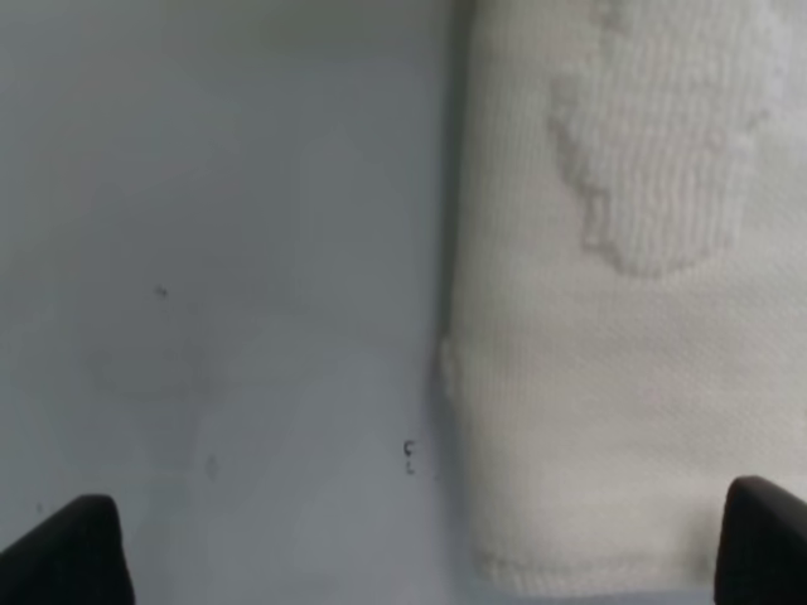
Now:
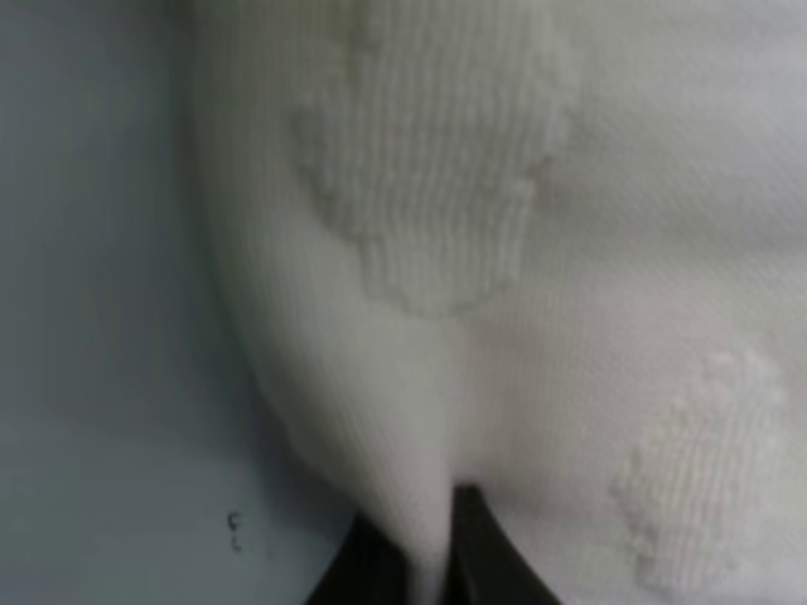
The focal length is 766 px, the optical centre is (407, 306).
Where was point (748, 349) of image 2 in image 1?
out of view
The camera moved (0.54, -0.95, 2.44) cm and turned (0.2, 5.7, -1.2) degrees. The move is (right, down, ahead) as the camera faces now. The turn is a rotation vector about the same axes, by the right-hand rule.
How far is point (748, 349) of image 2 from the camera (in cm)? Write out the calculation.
Same point in image 1: out of view, so can't triangulate
Depth by eye ≈ 11.0 cm
